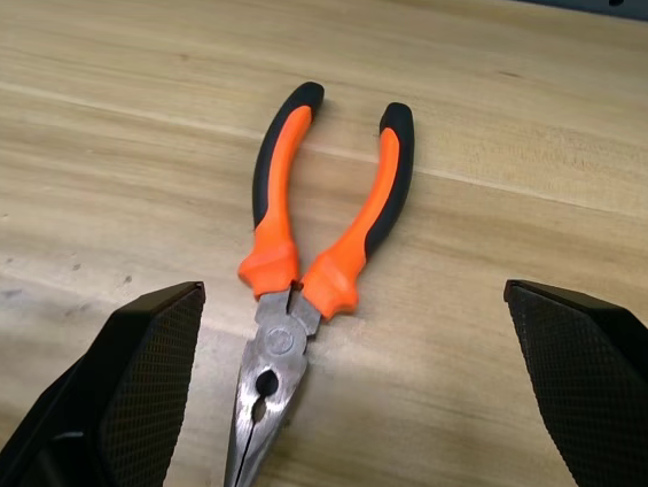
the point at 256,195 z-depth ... 16.9 centimeters
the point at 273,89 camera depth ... 20.3 centimeters
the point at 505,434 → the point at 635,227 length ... 9.9 centimeters
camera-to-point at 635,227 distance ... 18.2 centimeters
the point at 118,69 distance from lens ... 20.5 centimeters
